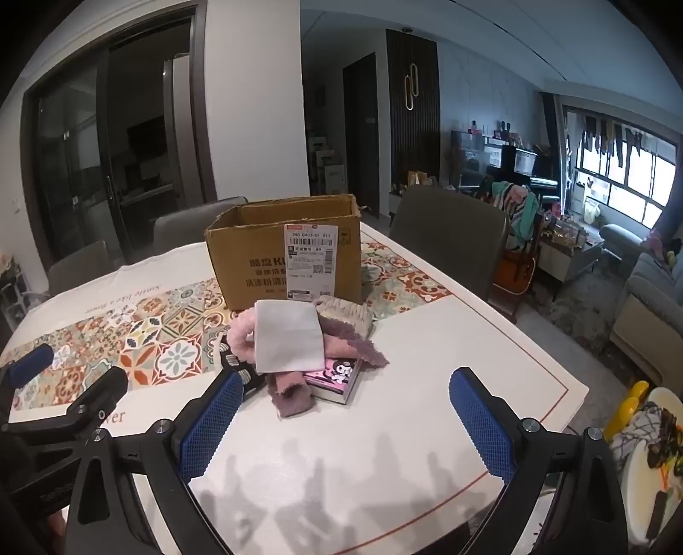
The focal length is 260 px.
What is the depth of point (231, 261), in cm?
36.8
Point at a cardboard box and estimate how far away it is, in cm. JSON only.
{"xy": [245, 241], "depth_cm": 35.1}
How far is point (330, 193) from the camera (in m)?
3.636
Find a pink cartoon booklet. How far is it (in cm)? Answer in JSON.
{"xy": [333, 384], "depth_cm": 26.7}
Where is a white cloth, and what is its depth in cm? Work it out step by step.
Location: (288, 336)
Opposite edges: (286, 300), (290, 371)
Size in the image = √((290 − 286)² + (371 − 300)²) = 71 px
True size ≈ 7.7 cm
Depth = focal length × true size / size in the image = 260 × 7.7 / 71 = 28.2 cm
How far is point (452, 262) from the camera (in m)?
0.558
